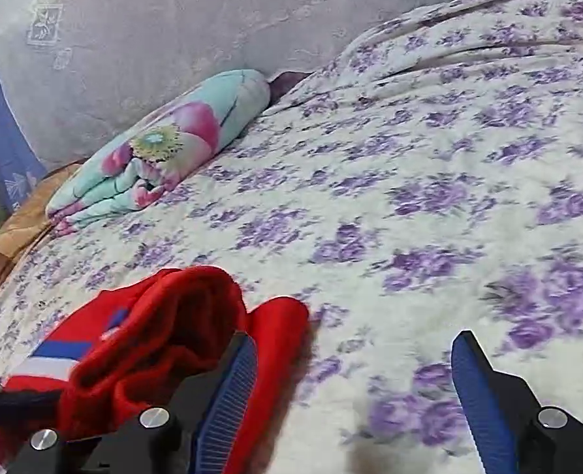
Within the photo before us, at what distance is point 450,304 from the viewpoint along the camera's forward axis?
0.194 metres

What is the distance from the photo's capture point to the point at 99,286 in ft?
1.436

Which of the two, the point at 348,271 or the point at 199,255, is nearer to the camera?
the point at 348,271

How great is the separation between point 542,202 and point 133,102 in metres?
1.092

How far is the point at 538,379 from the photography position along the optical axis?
0.134 meters

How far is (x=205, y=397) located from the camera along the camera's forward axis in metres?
0.088

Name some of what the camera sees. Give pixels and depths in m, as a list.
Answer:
- pants (170, 348): 0.187 m
- folded floral blanket (164, 146): 0.633 m

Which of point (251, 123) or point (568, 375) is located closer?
point (568, 375)

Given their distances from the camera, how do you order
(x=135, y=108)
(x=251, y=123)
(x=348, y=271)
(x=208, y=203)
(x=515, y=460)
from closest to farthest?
(x=515, y=460) → (x=348, y=271) → (x=208, y=203) → (x=251, y=123) → (x=135, y=108)

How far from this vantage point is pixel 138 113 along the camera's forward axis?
1.069 metres

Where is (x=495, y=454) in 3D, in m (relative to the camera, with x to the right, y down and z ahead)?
(0.042, 0.048, 0.070)

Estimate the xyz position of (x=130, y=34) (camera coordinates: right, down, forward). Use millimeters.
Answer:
(-452, -536, 928)

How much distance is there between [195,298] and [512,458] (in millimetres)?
170

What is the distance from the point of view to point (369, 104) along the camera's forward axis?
63.6 centimetres

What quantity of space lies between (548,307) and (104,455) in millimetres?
186

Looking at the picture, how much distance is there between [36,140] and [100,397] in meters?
1.378

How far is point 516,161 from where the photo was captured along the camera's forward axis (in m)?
0.291

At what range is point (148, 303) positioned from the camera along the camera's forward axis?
0.182 m
